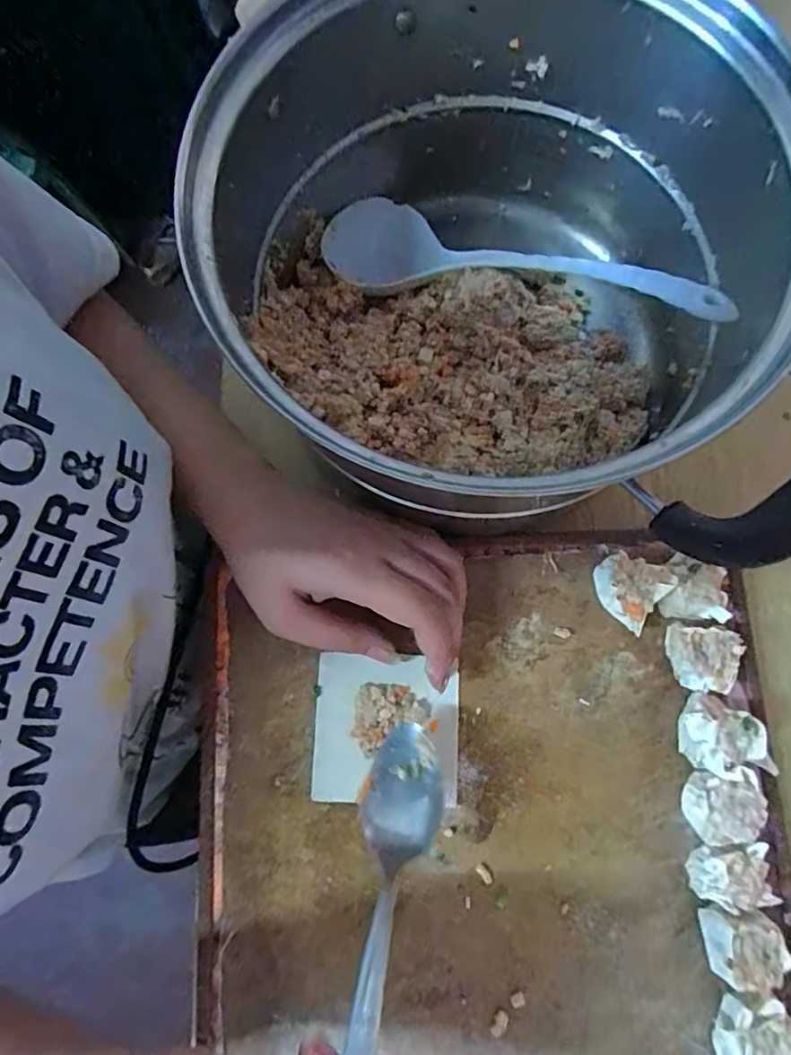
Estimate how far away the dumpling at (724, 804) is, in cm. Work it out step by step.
Endpoints: (681, 809), (767, 809)
Physical span ≈ 4.3 cm
Span in the image = 767 − 681 = 86 px
Focal length ≈ 570 px
Depth = focal length × physical span ÷ span in the image = 570 × 4.3 ÷ 86 = 28.5 cm
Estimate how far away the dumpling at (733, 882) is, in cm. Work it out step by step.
Endpoints: (684, 867), (769, 867)
Physical span ≈ 4.1 cm
Span in the image = 769 − 684 = 85 px
Depth = focal length × physical span ÷ span in the image = 570 × 4.1 ÷ 85 = 27.5 cm
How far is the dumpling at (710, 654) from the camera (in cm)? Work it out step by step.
Endpoints: (664, 649), (746, 649)
Physical span ≈ 4.3 cm
Span in the image = 746 − 664 = 82 px
Depth = focal length × physical span ÷ span in the image = 570 × 4.3 ÷ 82 = 29.9 cm
